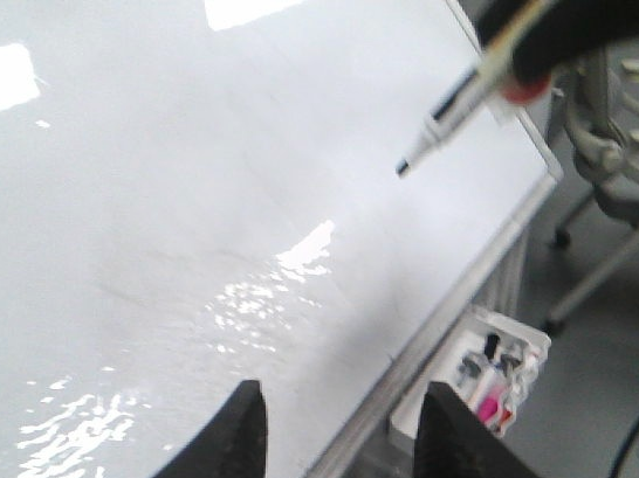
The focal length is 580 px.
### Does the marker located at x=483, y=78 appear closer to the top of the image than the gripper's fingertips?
yes

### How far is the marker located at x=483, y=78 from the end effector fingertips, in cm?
approx. 20.3 cm

